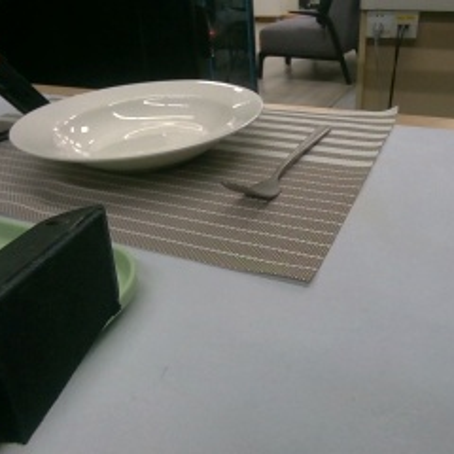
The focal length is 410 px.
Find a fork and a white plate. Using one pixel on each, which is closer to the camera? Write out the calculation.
Fork: at (263, 190), depth ≈ 30.4 cm
White plate: at (139, 127), depth ≈ 41.1 cm
Depths: 30.4 < 41.1
Answer: fork
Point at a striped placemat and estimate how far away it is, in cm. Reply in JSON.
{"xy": [176, 214], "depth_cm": 28.2}
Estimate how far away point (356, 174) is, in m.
0.324
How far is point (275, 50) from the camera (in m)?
3.107
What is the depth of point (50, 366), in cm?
6.8
